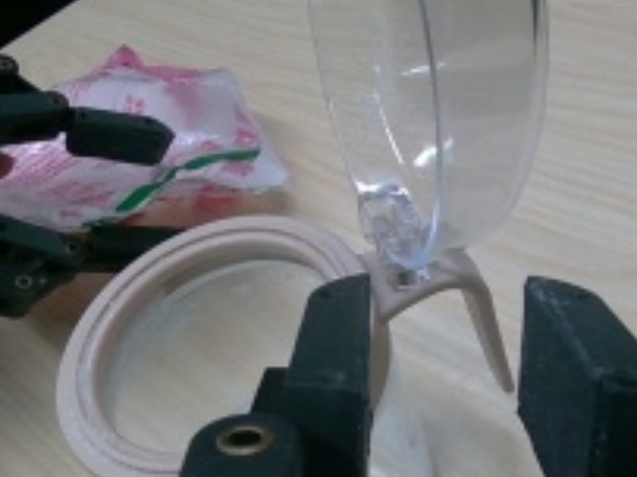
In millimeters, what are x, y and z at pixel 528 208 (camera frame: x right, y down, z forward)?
(91, -13, 288)

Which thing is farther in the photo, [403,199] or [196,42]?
[196,42]

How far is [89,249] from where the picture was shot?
0.890 feet

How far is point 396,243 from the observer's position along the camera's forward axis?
145 mm

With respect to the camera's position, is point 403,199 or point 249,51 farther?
point 249,51

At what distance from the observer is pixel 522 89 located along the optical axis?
3.93 inches

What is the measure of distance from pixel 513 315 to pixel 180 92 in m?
0.182

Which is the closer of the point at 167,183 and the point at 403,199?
the point at 403,199

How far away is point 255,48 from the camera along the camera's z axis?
449 mm

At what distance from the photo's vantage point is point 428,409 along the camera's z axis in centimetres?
23.6

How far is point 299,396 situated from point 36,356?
271mm

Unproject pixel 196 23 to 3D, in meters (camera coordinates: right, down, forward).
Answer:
(-0.083, -0.149, 0.497)

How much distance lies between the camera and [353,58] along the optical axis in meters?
0.160

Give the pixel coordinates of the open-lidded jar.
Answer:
[227,384]

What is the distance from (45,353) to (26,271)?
0.074m

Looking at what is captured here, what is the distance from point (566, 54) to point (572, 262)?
5.71 inches

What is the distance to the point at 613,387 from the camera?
0.229ft

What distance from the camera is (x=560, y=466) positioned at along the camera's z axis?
8.0 centimetres
